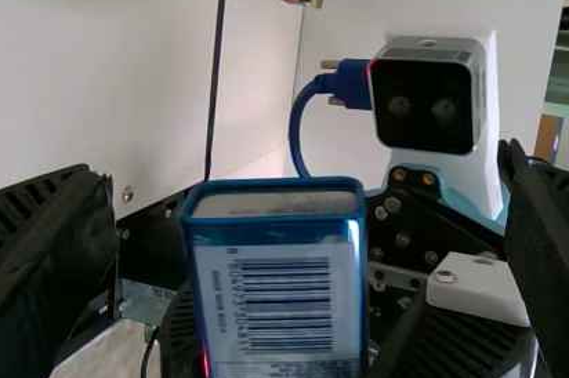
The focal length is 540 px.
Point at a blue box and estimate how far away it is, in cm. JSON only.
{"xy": [275, 247], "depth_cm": 10.8}
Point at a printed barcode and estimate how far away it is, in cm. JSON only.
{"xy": [287, 300], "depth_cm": 11.3}
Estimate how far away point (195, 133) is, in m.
0.56
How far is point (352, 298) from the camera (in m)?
0.11
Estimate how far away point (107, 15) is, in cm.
39.0
